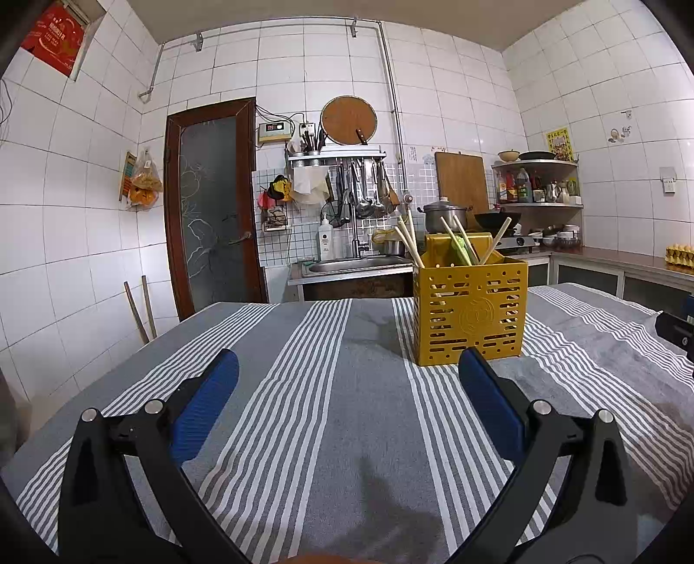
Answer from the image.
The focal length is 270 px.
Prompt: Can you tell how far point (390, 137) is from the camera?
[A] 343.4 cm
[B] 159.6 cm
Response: B

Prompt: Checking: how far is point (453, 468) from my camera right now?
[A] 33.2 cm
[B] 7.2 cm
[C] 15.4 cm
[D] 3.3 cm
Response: C

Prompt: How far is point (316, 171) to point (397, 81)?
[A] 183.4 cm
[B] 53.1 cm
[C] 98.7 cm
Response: C

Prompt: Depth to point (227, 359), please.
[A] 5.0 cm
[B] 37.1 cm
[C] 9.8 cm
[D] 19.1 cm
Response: C

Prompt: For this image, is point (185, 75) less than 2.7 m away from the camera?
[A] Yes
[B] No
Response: A

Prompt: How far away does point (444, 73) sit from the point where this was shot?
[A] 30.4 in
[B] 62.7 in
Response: B

